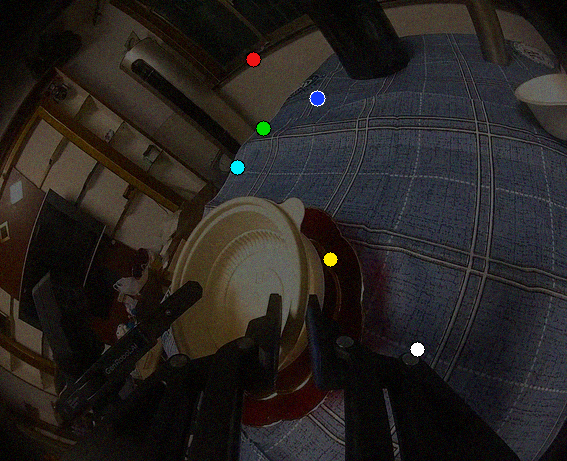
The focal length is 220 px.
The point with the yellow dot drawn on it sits 16cm from the camera.
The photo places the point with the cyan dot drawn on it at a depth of 40cm.
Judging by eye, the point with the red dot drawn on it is 119cm from the camera.
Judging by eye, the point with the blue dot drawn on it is 37cm from the camera.
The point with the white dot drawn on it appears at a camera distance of 12cm.
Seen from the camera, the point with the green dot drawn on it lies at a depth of 41cm.
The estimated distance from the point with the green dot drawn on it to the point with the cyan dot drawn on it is 10cm.
